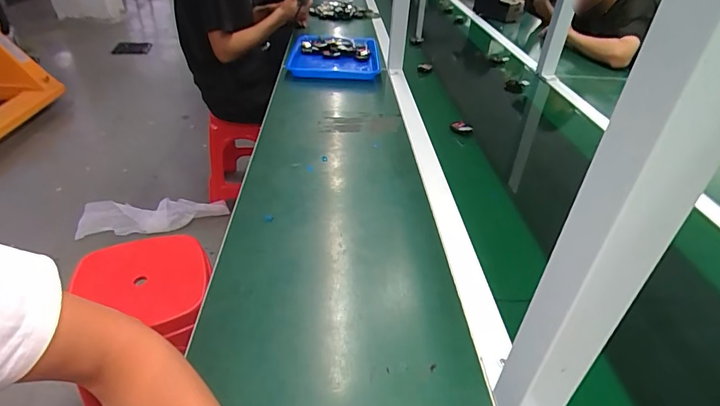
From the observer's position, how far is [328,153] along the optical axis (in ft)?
2.432

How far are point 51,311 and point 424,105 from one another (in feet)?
3.668

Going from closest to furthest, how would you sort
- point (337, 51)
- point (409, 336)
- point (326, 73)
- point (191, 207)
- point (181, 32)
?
point (409, 336), point (326, 73), point (337, 51), point (181, 32), point (191, 207)

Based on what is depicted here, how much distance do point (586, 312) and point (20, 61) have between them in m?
2.855

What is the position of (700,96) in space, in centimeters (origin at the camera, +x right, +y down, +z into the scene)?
(15.3, -4.8, 18.6)

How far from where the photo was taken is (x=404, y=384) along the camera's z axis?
0.402m

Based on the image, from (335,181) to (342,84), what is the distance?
16.73 inches

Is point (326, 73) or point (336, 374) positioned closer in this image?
point (336, 374)

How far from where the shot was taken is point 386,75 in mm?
1087

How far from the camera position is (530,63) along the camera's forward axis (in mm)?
1698

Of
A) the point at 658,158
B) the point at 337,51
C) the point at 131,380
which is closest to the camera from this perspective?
the point at 658,158

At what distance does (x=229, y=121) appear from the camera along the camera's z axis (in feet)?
4.853

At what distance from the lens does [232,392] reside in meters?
0.384

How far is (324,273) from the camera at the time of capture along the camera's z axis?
0.512m

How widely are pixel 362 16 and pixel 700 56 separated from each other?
4.676 feet

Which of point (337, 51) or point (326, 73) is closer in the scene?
point (326, 73)

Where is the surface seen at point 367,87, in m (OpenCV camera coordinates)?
(0.017, -0.285, 1.024)

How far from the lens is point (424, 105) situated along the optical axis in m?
1.258

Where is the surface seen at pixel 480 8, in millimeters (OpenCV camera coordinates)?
(490, -789, 1683)

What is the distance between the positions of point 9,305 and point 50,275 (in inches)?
1.47

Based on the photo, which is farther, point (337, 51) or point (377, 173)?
point (337, 51)

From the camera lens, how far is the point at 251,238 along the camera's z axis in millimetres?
559

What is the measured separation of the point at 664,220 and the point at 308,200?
0.483 meters
